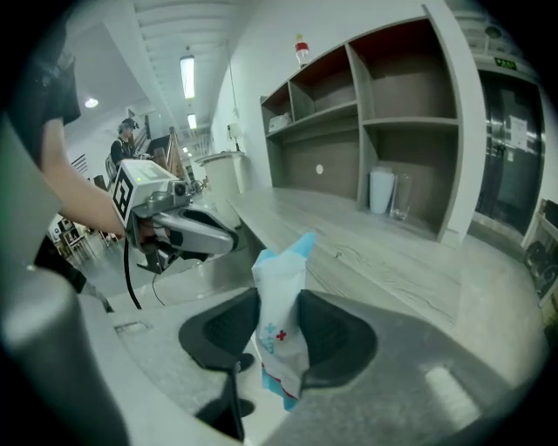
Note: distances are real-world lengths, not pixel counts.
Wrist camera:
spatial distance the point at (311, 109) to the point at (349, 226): 576mm.
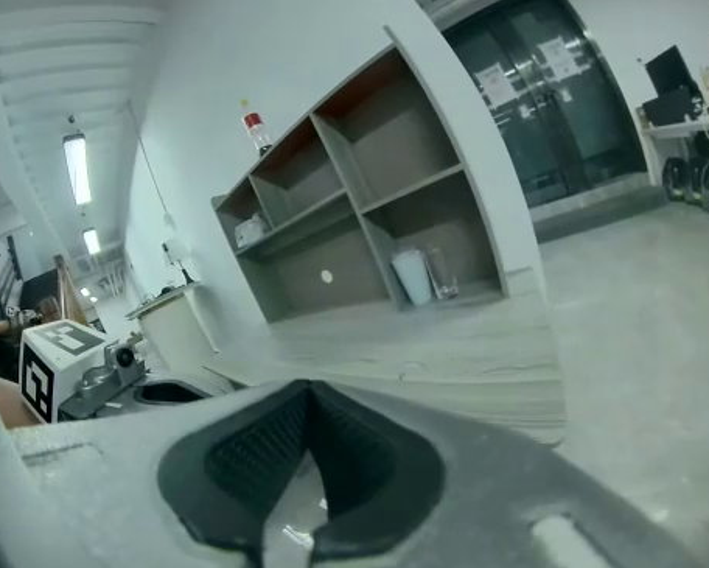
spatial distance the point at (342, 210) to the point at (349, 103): 309mm.
